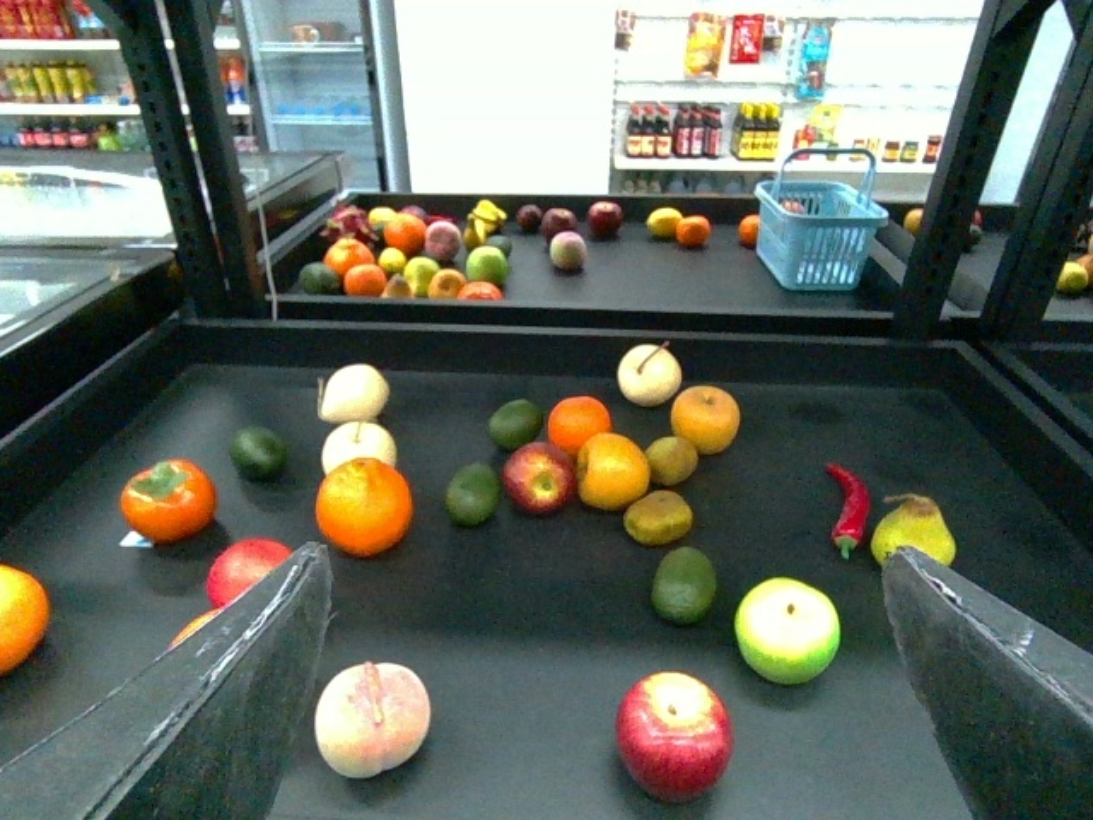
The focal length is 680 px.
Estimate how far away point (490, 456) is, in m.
0.867
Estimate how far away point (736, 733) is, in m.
0.533
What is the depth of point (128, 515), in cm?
69.0
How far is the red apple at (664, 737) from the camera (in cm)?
48.3
